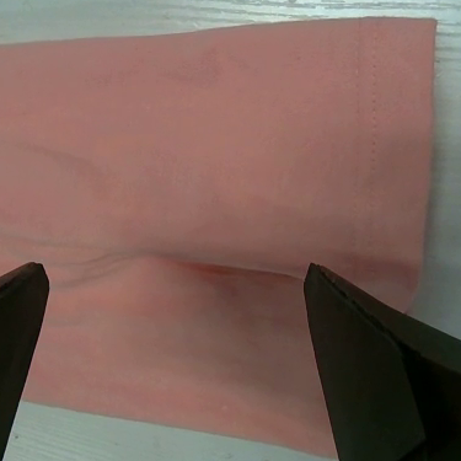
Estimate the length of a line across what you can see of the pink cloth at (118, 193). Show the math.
True size ≈ 20.5 cm
Opposite edges: (118, 38), (118, 416)
Apparent size = 416 - 38 = 378 px
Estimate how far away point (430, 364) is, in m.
0.08
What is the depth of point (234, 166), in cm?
21.4
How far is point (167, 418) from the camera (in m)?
0.27
